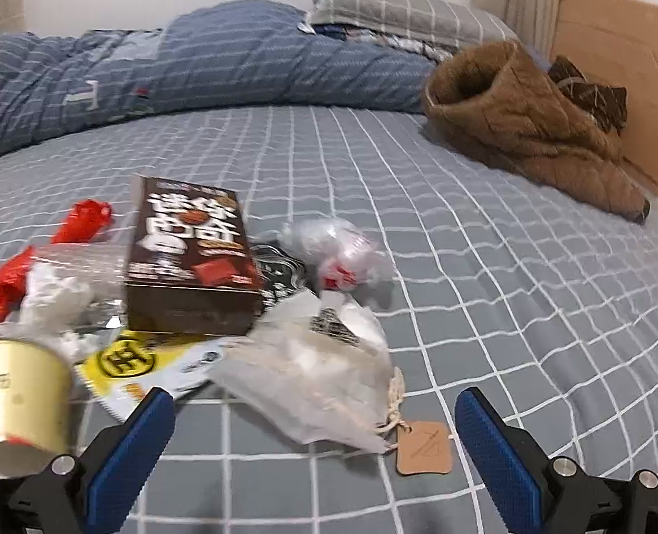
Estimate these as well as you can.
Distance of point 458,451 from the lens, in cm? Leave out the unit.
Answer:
18.0
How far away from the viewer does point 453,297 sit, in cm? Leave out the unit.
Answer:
29.0
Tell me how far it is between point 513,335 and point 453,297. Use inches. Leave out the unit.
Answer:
2.5
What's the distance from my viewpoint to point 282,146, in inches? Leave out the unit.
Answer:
22.9
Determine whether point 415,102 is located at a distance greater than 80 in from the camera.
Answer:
Nope
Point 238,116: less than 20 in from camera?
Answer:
Nope
